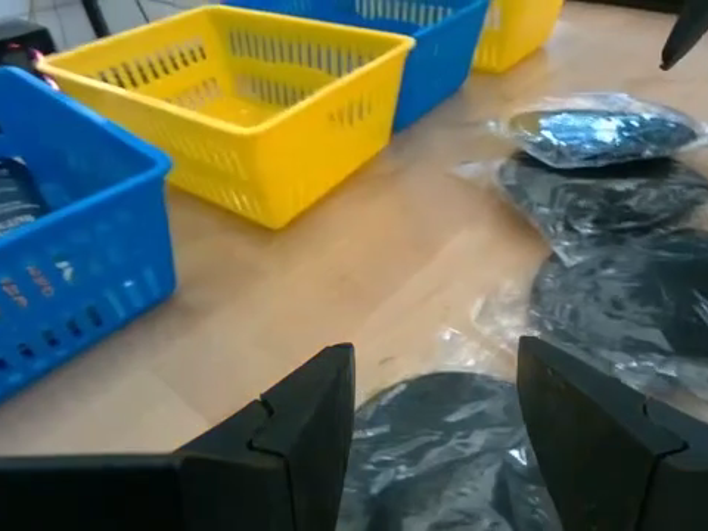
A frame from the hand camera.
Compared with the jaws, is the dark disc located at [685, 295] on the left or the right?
right
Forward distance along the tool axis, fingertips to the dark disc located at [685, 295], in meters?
roughly 0.054 meters
